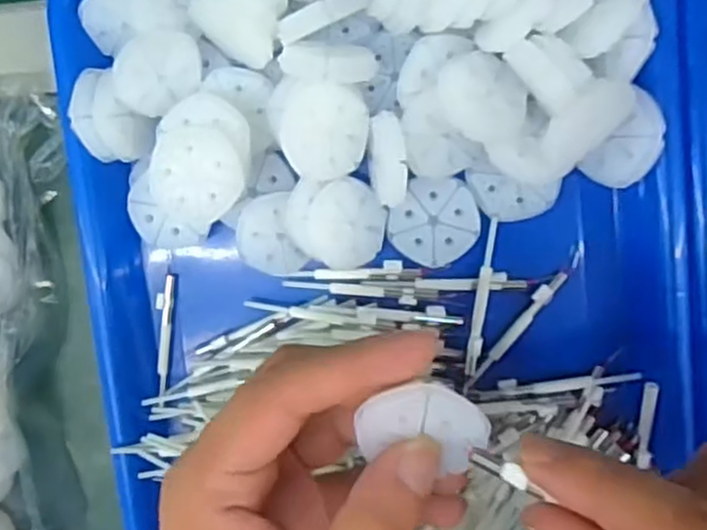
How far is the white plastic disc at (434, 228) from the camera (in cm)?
31.9
